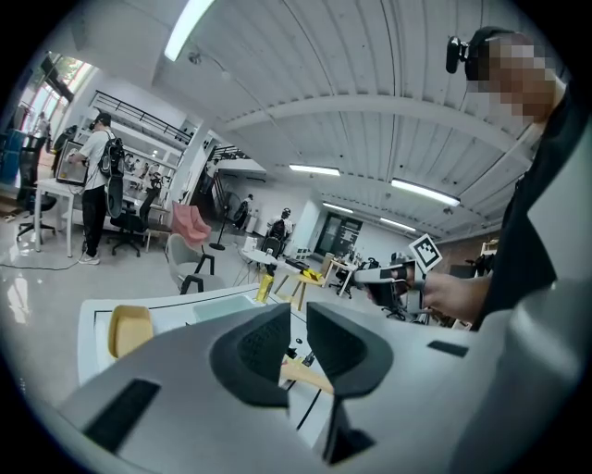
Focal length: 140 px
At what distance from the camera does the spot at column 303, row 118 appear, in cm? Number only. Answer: 192.2
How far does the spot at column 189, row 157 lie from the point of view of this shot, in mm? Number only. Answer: 2163
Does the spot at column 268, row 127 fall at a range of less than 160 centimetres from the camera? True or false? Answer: false
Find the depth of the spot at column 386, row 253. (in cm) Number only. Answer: 444.8
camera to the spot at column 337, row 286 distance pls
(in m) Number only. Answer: 3.614
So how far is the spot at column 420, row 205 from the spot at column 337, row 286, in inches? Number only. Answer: 121.5
